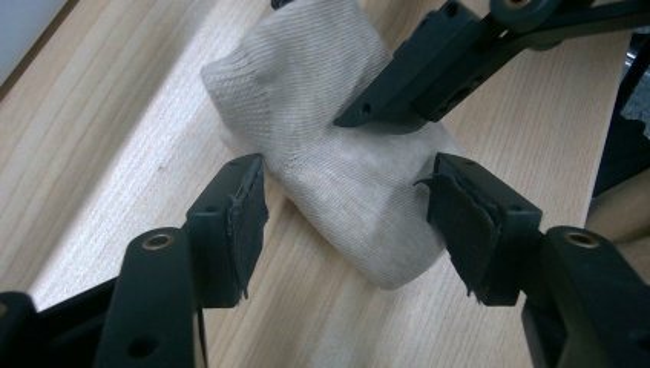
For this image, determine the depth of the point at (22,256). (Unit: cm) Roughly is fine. 11 cm.
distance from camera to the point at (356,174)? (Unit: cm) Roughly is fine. 9 cm.
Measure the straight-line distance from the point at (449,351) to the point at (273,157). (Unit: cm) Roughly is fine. 9 cm.
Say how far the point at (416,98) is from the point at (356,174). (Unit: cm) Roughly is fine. 3 cm.
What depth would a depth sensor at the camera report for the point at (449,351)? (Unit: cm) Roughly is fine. 12 cm.
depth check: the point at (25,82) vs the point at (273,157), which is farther The point at (25,82).
